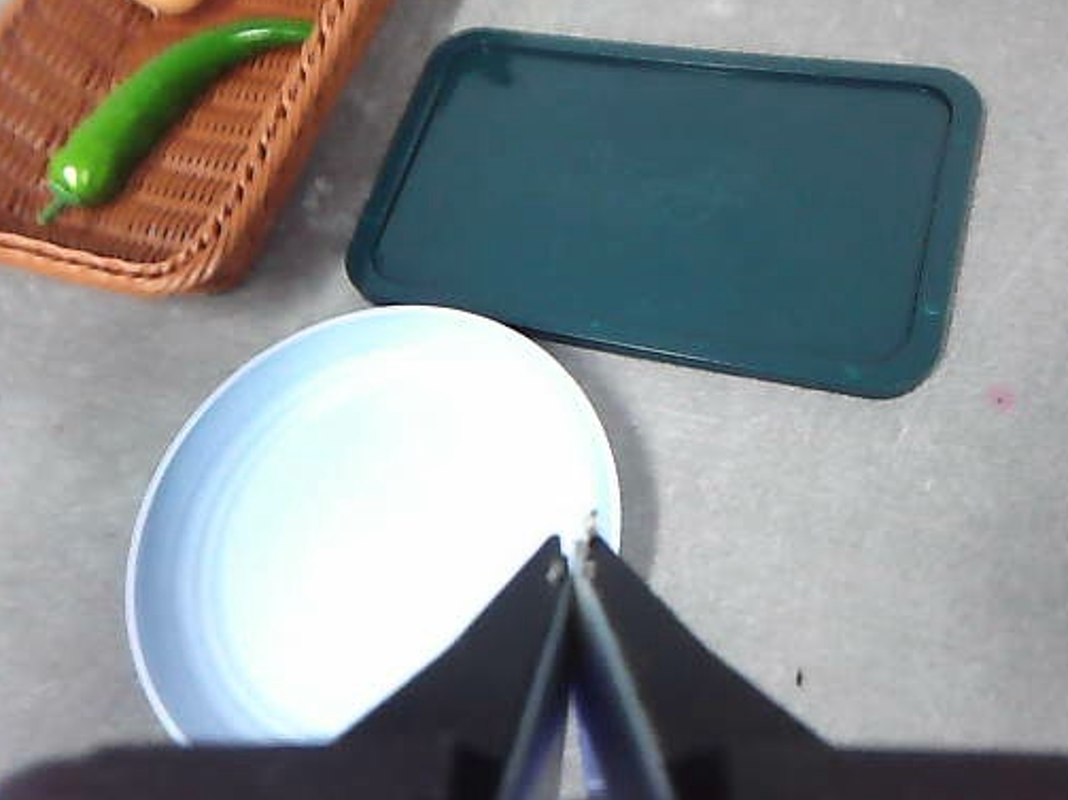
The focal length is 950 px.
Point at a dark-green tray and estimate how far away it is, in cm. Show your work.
Location: (674, 211)
Opposite edges: (392, 143), (964, 244)
Span in pixels = √((964 − 392)² + (244 − 143)²) = 581 px
True span ≈ 27.0 cm
Distance = focal length × true span / span in pixels = 950 × 27.0 / 581 = 44.1 cm
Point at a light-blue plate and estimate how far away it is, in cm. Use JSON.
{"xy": [313, 571], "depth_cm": 39.4}
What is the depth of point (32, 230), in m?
0.489
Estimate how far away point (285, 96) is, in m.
0.422
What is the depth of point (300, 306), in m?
0.452
